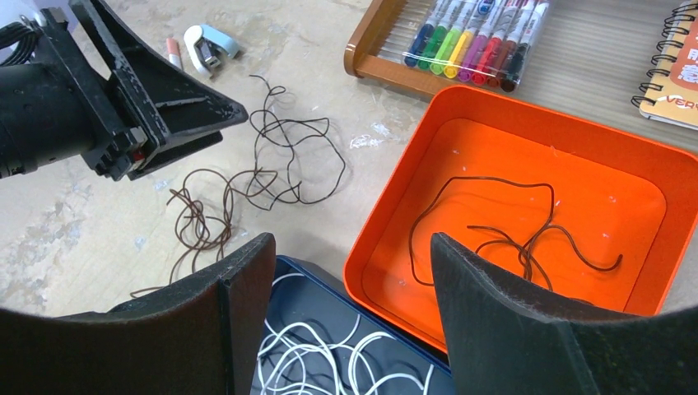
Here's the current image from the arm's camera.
Which appears later when sweeping across the photo from right to left, the small notebook located at (667, 103) or the pen located at (471, 58)? Answer in JSON.
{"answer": "the pen"}
Camera's view: is leftward or rightward the way to push the pen located at (471, 58) so it ends up touching the small notebook located at (667, 103)? Answer in JSON.
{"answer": "rightward"}
Which edge of the photo, left or right, is the orange tray located at (621, 177) nearer to? Answer in JSON.
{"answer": "right"}
If something struck the orange tray located at (621, 177) on its left as seen in the photo, would the orange tray located at (621, 177) move toward the edge or the middle of the frame? Answer in JSON.
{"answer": "the edge"}
